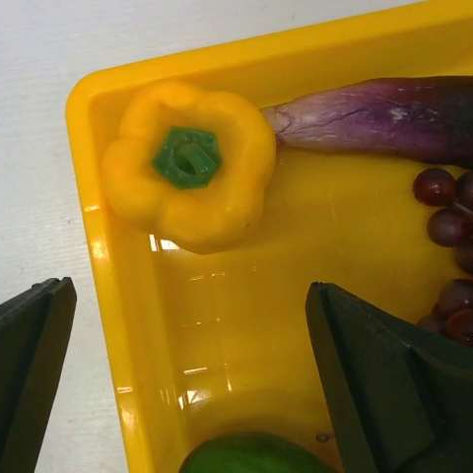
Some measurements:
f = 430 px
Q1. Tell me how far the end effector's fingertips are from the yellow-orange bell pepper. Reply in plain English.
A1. Measured at the fingertips, my distance to the yellow-orange bell pepper is 2.1 in.

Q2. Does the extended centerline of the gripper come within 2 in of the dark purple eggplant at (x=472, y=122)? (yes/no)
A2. No

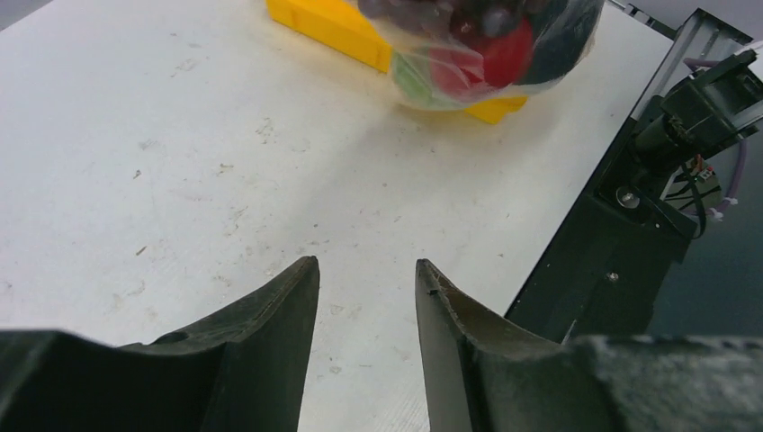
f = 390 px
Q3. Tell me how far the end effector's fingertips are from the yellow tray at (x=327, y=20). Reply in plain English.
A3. Measured at the fingertips, my distance to the yellow tray is 16.6 in.

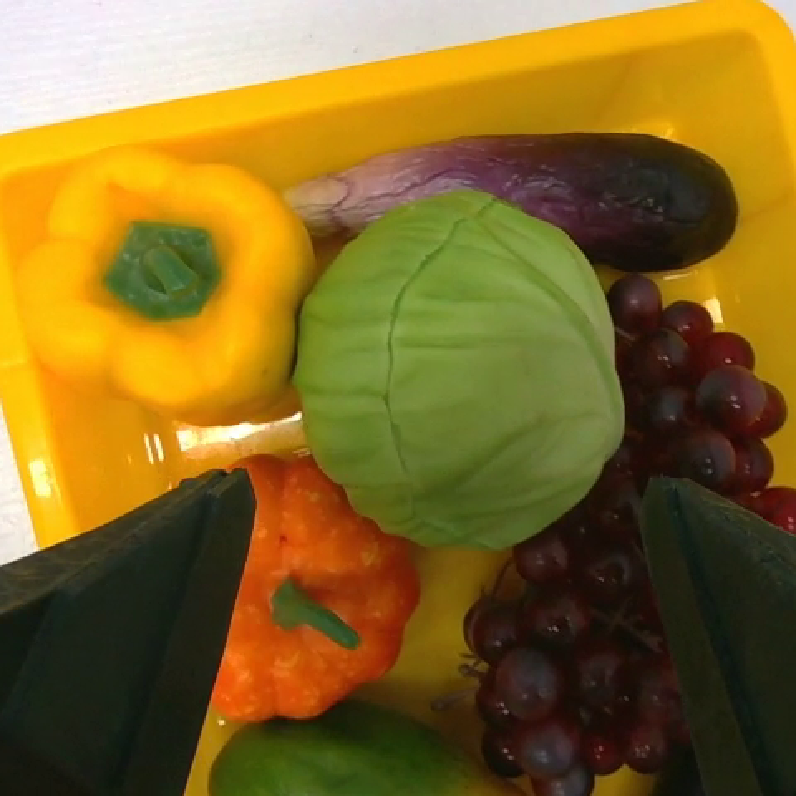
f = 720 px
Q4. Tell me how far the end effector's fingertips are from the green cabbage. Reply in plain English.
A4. Measured at the fingertips, my distance to the green cabbage is 1.1 in.

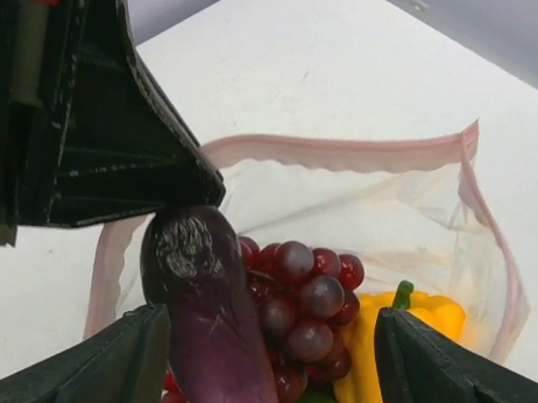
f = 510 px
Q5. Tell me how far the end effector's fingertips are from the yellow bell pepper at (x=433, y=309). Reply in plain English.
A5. Measured at the fingertips, my distance to the yellow bell pepper at (x=433, y=309) is 5.8 in.

